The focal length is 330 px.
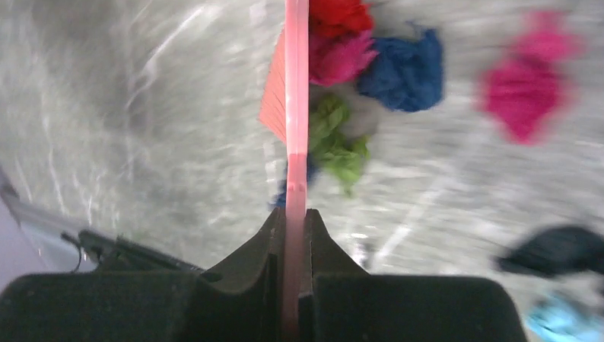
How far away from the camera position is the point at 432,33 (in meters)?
0.18

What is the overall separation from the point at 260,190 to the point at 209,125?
2.95 inches

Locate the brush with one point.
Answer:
[295,104]

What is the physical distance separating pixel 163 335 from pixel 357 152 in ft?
0.73

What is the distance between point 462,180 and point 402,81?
0.08 metres

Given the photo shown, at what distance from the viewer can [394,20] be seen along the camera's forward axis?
193 millimetres

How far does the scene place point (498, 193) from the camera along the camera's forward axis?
21.8cm

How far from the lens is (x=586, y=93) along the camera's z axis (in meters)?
0.17

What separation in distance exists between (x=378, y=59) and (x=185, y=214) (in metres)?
0.29

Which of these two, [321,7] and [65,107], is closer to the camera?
[321,7]

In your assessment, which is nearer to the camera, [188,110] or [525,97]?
[525,97]

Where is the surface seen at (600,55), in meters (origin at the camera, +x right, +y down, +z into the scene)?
(0.151, -0.058, 0.161)

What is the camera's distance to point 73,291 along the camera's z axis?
0.03 metres

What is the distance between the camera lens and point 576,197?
19.9 cm

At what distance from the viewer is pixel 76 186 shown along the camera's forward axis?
467 millimetres

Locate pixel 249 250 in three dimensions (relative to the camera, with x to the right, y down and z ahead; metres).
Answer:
(-0.015, 0.022, 0.093)

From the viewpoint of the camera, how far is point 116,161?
39.1cm

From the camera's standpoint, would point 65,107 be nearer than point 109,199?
Yes
